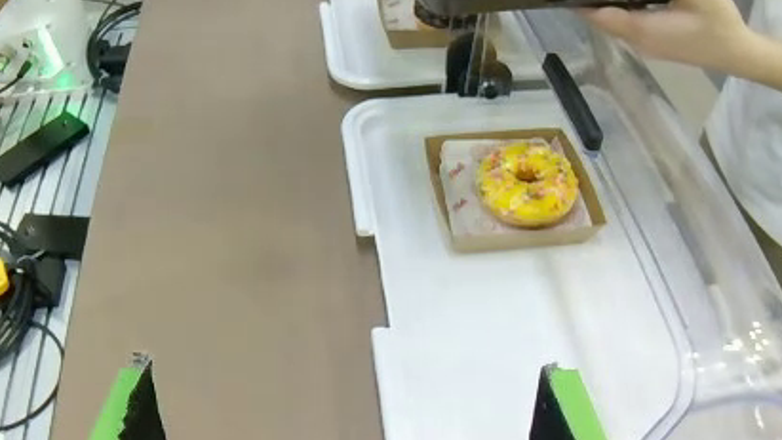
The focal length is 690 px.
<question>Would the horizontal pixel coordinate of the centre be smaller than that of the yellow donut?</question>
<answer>yes</answer>
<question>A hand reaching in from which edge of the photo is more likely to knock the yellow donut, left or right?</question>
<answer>right</answer>
